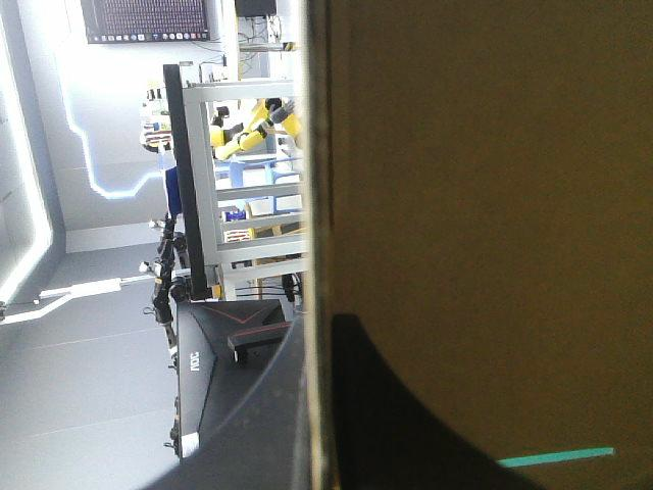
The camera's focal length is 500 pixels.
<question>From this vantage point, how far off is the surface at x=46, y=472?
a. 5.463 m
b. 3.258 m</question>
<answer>b. 3.258 m</answer>
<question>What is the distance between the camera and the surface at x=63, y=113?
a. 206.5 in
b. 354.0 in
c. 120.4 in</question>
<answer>a. 206.5 in</answer>
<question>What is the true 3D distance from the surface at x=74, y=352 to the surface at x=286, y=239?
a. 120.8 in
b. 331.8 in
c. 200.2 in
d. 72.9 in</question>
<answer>a. 120.8 in</answer>
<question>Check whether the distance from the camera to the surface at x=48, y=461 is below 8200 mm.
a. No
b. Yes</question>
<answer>b. Yes</answer>
